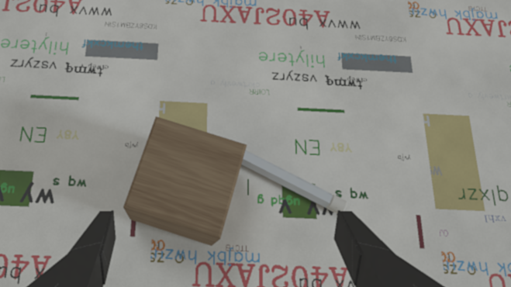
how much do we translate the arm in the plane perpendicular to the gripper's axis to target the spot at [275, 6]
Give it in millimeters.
49 millimetres right and 30 millimetres up in the tool frame.
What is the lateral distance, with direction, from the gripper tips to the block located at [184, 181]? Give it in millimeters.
Should be 14 millimetres left.
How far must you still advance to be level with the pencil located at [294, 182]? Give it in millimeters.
Estimated 125 millimetres.
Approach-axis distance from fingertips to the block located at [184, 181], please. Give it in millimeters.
85 millimetres forward.
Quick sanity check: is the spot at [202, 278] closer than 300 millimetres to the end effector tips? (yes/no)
Yes.
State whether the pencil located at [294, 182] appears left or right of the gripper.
Right, I think.
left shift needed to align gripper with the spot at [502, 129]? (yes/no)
No.
